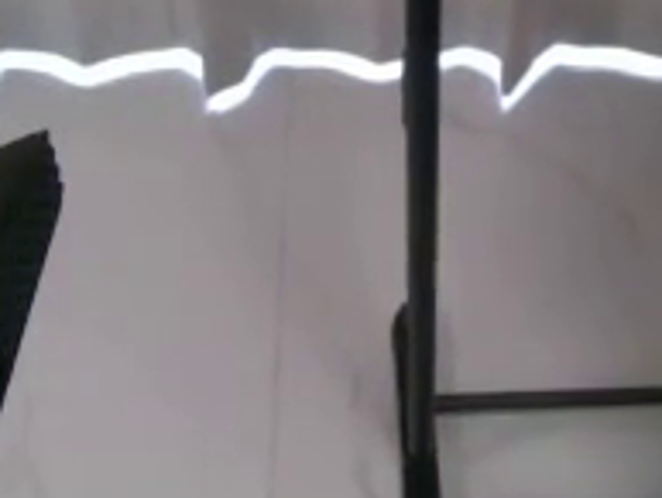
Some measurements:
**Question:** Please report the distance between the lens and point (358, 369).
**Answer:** 126.0 cm.

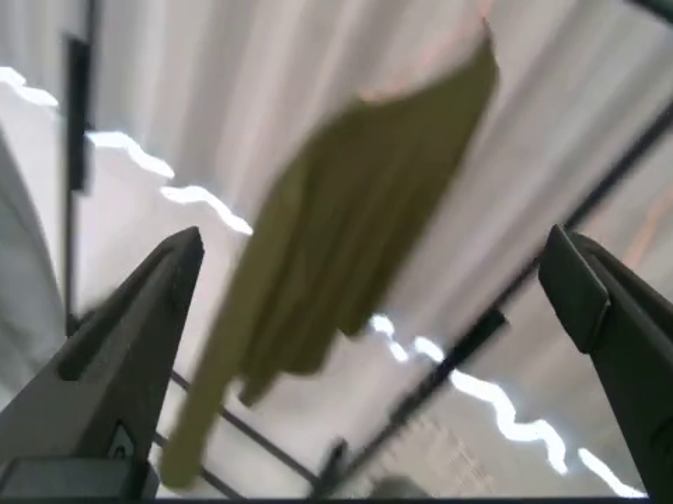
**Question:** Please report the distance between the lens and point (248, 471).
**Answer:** 105.3 cm.

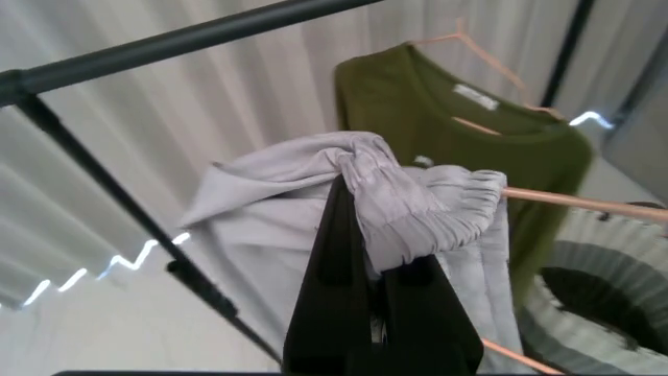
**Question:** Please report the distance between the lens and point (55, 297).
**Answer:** 153.3 cm.

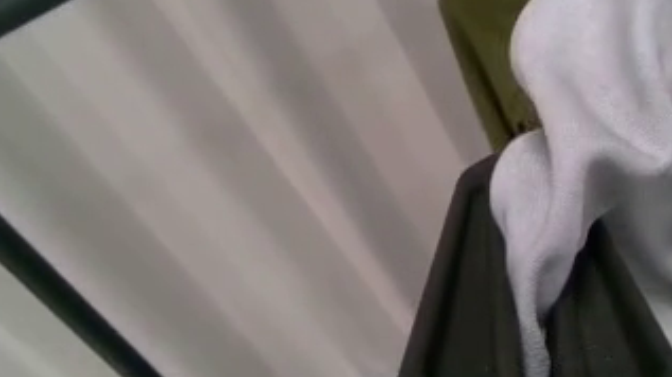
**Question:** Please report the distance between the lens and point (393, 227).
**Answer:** 136.1 cm.

